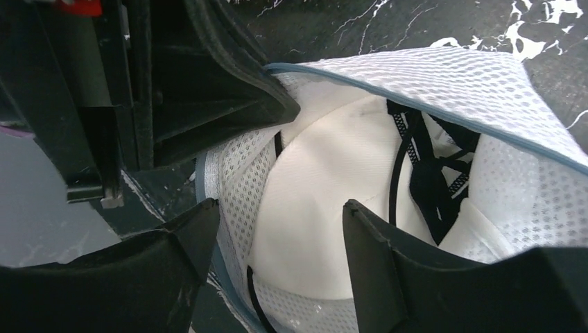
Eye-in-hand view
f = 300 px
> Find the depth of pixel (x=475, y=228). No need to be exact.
roughly 161 millimetres
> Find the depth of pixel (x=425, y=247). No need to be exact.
roughly 84 millimetres
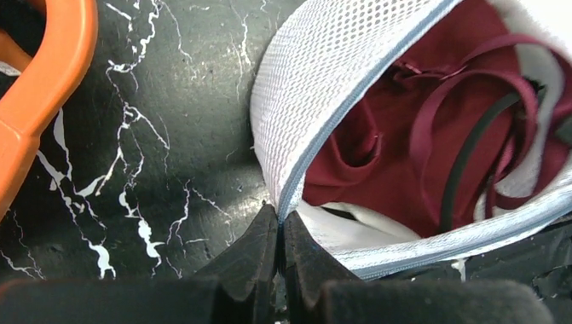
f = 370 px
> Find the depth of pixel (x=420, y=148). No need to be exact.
roughly 189 millimetres
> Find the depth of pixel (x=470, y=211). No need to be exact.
roughly 183 millimetres
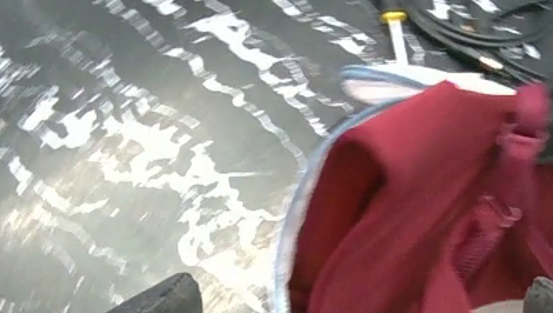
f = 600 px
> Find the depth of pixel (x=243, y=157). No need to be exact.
roughly 421 millimetres
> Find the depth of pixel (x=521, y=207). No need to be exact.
roughly 228 millimetres
